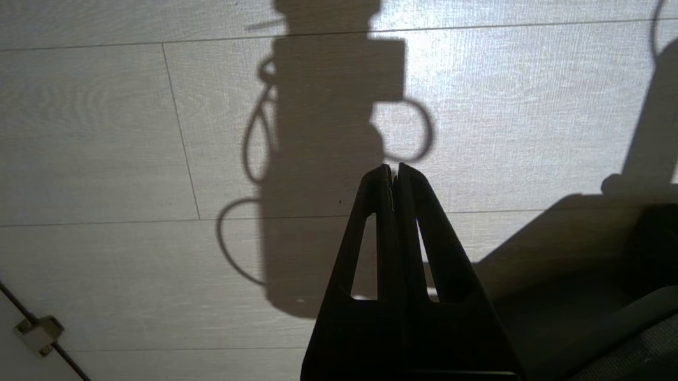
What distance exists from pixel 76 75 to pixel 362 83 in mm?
291

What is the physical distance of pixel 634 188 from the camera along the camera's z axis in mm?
439

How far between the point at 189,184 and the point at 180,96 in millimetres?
98

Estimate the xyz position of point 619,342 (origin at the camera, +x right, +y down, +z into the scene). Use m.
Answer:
(0.203, 0.110, 0.289)

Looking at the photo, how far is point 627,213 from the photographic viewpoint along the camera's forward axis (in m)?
0.450

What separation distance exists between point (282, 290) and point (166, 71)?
281 mm

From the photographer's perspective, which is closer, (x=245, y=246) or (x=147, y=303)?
(x=245, y=246)

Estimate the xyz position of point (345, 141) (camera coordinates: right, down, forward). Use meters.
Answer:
(0.007, -0.052, 0.441)

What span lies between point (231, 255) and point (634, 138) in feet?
1.525

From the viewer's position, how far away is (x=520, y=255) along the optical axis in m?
0.479

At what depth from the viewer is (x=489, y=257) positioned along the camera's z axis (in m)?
0.483

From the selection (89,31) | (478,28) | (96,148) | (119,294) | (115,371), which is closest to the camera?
(478,28)

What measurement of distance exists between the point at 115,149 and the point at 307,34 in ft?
0.803

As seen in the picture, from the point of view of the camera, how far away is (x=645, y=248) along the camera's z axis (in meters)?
0.427

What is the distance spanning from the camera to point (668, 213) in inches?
16.11

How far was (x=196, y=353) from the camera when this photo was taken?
1.884ft

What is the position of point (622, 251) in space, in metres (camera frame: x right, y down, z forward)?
(0.330, 0.071, 0.466)

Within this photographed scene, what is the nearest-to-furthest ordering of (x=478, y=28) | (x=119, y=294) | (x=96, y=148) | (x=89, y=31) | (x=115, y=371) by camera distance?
(x=478, y=28), (x=89, y=31), (x=96, y=148), (x=119, y=294), (x=115, y=371)

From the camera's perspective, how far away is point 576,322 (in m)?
0.402

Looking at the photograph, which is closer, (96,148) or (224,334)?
(96,148)

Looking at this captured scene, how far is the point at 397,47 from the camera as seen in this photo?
402 millimetres

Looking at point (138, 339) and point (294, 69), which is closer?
point (294, 69)

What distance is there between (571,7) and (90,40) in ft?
1.521
